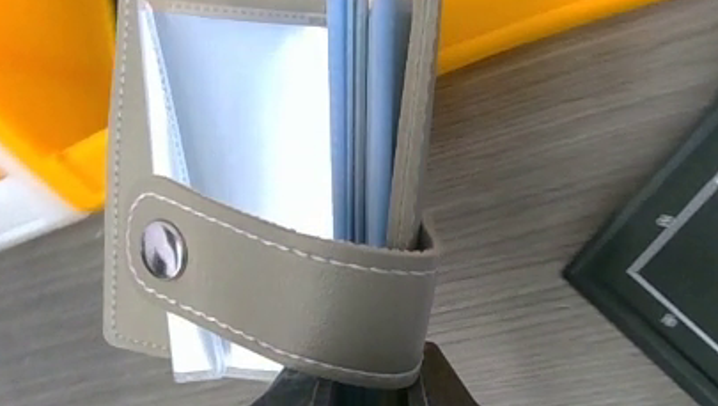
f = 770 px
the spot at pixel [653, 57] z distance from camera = 0.246 metres
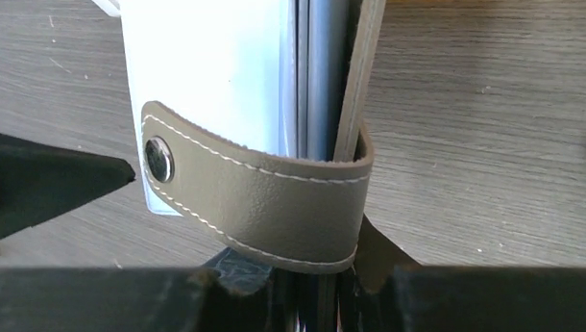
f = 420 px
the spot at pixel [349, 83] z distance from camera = 0.073 metres
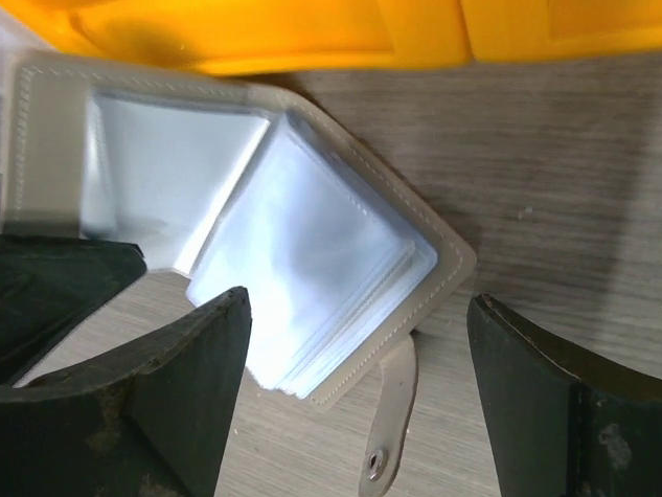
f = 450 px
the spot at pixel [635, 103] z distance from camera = 0.108 metres
